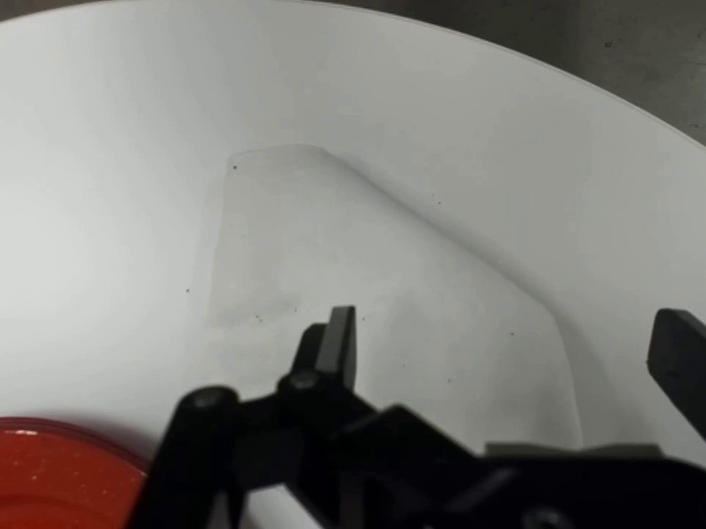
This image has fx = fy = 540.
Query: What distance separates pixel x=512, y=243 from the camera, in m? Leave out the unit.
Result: 0.257
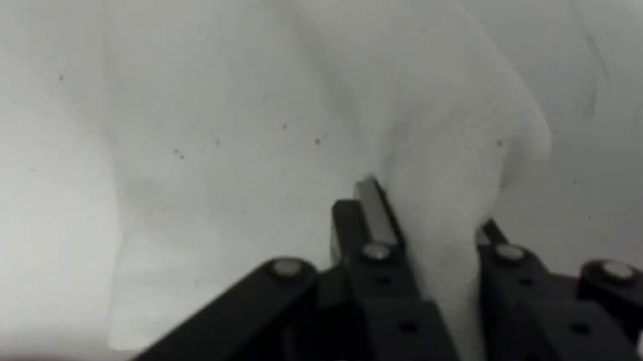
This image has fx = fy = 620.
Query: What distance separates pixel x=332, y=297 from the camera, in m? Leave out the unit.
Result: 0.123
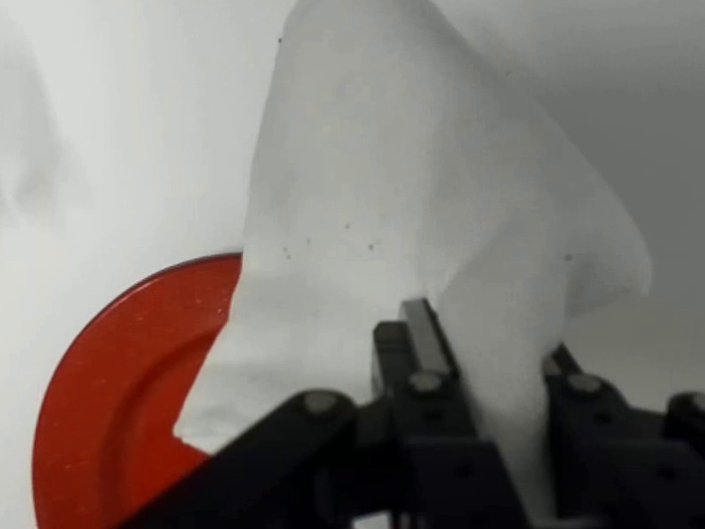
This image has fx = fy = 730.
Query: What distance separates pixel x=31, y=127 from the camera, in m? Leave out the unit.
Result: 0.378
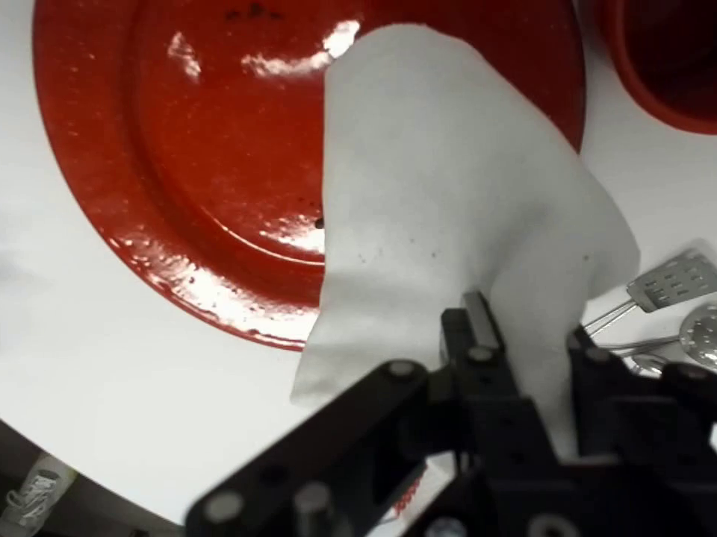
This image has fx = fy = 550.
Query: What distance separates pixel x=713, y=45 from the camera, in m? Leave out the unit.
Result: 0.239
